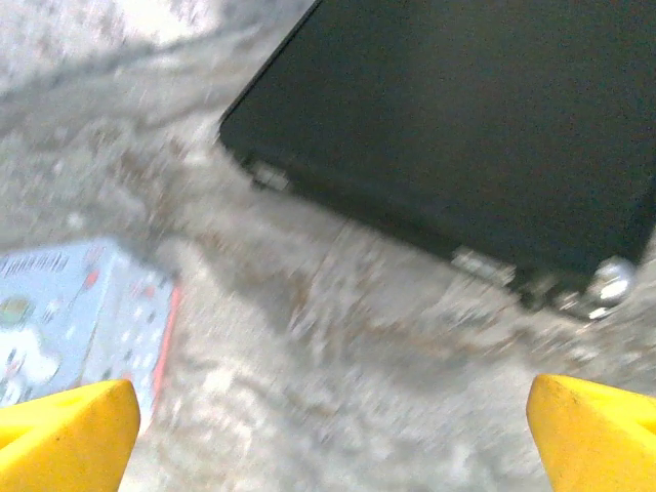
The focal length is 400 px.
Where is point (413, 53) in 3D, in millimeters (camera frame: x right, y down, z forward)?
(54, -124, 258)

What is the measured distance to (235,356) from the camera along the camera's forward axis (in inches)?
11.63

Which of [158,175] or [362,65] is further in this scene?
[158,175]

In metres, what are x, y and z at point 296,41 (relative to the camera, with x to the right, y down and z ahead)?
(-0.025, -0.156, 0.304)

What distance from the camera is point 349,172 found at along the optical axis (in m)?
0.232

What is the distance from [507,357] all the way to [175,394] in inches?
9.21

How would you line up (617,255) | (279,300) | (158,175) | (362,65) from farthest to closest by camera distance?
1. (158,175)
2. (279,300)
3. (362,65)
4. (617,255)

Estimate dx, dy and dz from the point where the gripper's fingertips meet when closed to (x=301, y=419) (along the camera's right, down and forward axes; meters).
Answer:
(-0.019, 0.077, 0.165)

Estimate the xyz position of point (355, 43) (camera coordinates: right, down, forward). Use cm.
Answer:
(1.8, -14.2, 28.1)

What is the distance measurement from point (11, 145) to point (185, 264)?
408 millimetres

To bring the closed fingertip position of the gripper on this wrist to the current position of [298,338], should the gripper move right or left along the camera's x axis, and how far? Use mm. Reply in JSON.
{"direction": "left", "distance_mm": 23}

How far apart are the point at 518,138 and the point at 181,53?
0.451 m

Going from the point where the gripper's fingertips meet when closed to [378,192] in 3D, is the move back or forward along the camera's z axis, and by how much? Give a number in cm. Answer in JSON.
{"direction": "forward", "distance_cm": 12.6}

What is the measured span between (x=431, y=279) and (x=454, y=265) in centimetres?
1.8

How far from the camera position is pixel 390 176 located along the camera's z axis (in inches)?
8.71

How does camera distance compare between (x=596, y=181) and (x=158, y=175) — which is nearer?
(x=596, y=181)

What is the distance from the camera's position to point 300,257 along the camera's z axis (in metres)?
0.315

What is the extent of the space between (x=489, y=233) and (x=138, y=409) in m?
0.171

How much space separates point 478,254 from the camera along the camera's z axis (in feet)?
0.703

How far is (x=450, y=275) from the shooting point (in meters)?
0.268

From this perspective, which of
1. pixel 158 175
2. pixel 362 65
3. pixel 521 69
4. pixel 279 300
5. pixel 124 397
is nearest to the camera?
pixel 124 397

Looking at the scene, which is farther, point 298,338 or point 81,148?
point 81,148

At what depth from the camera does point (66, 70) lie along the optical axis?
1.880 ft

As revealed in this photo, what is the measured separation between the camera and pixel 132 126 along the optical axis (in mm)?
466

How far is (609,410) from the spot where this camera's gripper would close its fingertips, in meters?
0.054

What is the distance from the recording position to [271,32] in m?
0.452

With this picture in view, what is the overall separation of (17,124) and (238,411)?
570mm
